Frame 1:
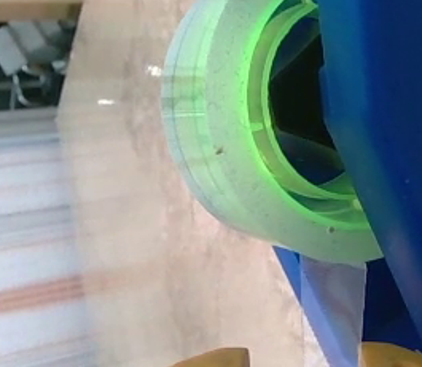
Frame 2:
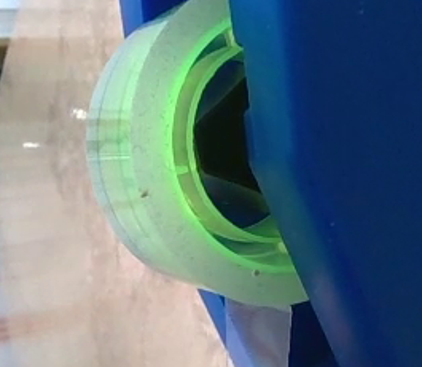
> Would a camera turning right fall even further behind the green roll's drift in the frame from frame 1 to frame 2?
Yes
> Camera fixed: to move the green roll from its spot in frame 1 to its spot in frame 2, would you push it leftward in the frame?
Yes
